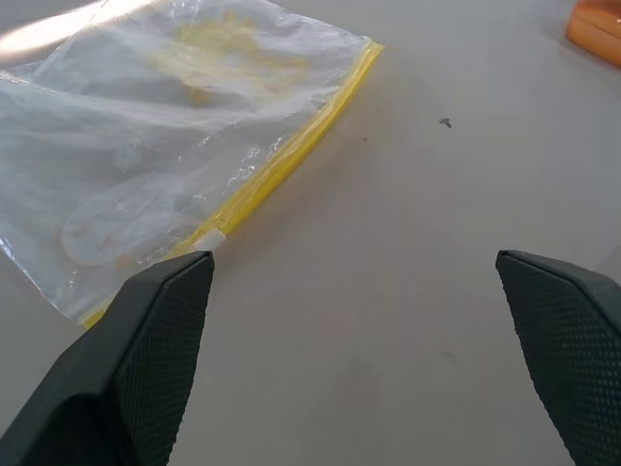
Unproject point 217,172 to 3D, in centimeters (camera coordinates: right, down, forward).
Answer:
(-4.1, -2.7, 18.8)

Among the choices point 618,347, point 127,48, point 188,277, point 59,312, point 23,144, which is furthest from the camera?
point 127,48

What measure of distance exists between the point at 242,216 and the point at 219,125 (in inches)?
2.36

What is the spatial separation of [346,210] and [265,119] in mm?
70

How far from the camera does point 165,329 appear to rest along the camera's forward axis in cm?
7.2

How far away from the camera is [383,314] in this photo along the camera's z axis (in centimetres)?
15.0

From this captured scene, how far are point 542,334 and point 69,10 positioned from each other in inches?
12.45

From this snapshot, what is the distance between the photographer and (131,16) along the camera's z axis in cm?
26.8

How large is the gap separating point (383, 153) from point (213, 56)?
12.1 cm

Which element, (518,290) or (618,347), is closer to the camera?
(618,347)

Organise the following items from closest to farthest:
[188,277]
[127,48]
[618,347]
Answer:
1. [618,347]
2. [188,277]
3. [127,48]

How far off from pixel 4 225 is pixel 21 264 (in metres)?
0.022

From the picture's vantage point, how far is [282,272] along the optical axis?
0.160 metres

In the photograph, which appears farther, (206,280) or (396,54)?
(396,54)

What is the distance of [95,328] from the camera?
0.217ft

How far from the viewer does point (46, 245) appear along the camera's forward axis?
0.155 metres

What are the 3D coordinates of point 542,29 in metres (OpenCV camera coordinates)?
(0.180, -0.158, 0.318)

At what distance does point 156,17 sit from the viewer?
0.270 m

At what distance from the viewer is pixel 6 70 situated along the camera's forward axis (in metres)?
0.217

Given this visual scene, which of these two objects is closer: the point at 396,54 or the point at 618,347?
the point at 618,347

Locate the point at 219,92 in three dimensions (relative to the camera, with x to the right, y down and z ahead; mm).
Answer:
(-49, -76, 226)

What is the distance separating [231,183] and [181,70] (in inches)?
3.66

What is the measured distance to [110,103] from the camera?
8.24 inches
